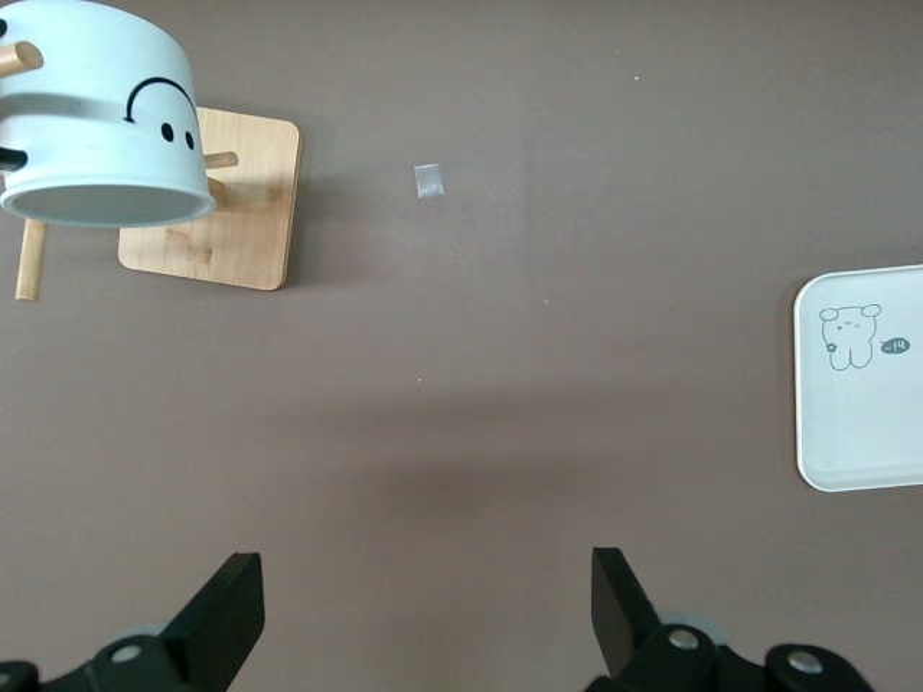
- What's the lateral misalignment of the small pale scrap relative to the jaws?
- Just about 0.027 m to the left.
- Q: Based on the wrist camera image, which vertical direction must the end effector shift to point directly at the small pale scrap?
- It's up.
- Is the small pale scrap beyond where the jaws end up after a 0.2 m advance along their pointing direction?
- Yes.
